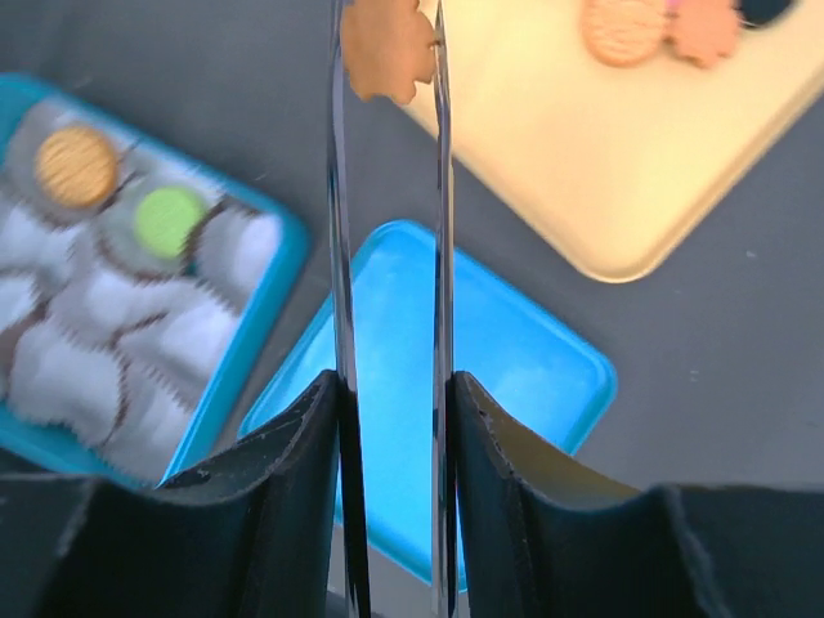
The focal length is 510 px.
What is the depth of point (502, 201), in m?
0.321
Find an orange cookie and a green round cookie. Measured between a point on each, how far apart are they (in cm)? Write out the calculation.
Orange cookie: at (625, 31), depth ~ 30.6 cm
Green round cookie: at (170, 211), depth ~ 30.2 cm
Difference across the image ~ 29.8 cm
Depth difference = 30.6 - 30.2 = 0.4 cm
Straight-line distance = sqrt(difference across the image**2 + depth difference**2) = sqrt(29.8**2 + 0.4**2) = 29.8 cm
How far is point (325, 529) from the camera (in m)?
0.109
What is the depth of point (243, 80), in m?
0.319
